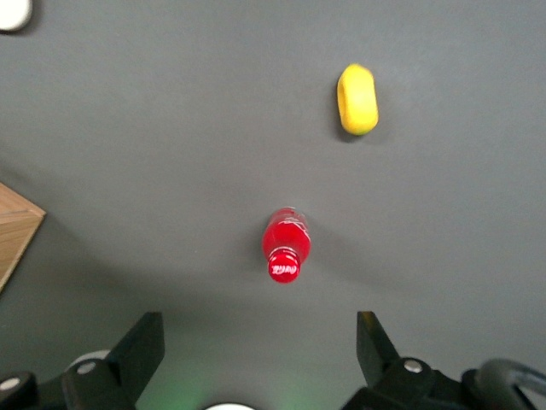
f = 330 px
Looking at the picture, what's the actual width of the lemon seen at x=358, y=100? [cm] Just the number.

4.9

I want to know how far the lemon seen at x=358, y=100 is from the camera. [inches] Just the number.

15.6

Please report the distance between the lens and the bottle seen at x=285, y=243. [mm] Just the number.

300

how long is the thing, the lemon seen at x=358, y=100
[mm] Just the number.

89

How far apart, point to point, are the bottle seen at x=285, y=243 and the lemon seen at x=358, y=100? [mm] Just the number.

208

